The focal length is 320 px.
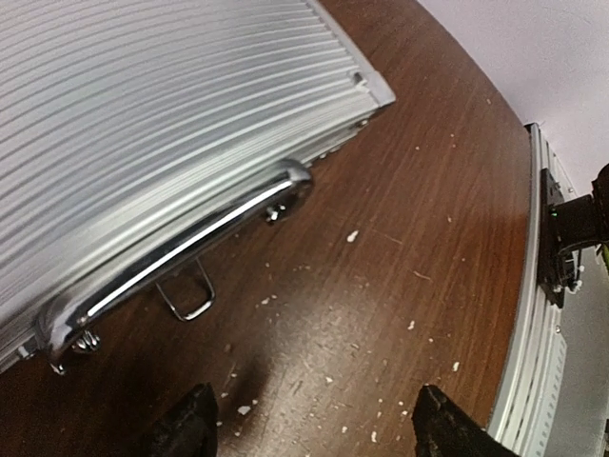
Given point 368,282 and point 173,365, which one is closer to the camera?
point 173,365

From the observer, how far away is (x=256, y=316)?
137 mm

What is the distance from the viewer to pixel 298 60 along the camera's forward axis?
10.2 centimetres

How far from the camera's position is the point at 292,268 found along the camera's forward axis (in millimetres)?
152

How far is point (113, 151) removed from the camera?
6.5cm

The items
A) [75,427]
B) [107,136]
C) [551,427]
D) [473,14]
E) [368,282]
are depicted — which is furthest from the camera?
[473,14]

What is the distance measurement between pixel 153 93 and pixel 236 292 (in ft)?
0.292

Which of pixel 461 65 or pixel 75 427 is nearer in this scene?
pixel 75 427

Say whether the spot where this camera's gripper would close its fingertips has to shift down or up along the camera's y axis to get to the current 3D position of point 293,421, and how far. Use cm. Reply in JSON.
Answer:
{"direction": "down", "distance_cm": 3.2}

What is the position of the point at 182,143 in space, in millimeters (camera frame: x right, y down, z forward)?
(-33, -24, 74)

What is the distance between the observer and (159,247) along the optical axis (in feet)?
0.232

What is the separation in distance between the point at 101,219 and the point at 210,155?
0.032 m

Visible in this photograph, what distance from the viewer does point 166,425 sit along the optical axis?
0.066m

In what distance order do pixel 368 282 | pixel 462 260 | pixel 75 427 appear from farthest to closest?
pixel 462 260 → pixel 368 282 → pixel 75 427

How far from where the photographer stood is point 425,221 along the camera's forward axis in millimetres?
208

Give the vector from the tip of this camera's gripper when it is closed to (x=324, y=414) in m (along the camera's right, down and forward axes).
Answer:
(0.005, 0.033, 0.046)

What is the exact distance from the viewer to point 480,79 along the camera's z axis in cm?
34.7

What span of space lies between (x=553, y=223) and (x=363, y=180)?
0.291 metres

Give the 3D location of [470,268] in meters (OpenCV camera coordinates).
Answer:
(0.120, 0.023, 0.223)

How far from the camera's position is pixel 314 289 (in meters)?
0.155

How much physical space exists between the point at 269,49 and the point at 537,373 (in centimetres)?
34.7

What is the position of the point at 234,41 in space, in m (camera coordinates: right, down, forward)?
(-0.026, -0.064, 0.090)

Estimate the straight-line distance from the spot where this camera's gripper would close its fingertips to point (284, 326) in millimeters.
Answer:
53

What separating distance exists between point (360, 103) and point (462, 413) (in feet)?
0.356

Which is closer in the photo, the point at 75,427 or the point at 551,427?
the point at 75,427

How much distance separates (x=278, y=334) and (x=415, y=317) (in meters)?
0.089

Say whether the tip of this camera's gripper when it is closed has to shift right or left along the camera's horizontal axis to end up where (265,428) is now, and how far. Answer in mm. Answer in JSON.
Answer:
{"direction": "left", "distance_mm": 22}
